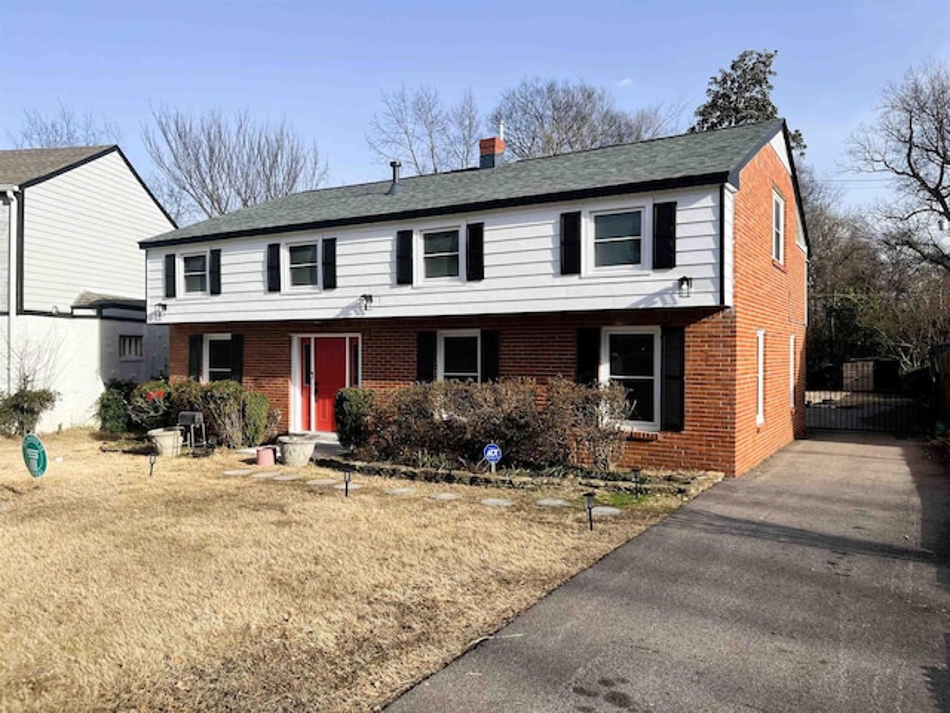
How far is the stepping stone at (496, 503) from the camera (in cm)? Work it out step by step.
Edge pixels: (481, 502), (512, 503)
Actual span ≈ 39.0 cm
Span in the image = √((512 - 481)² + (503 - 502)²) = 31 px
Focal length ≈ 670 px
Depth = focal length · actual span / span in the image = 670 · 39.0 / 31 = 842.9 cm
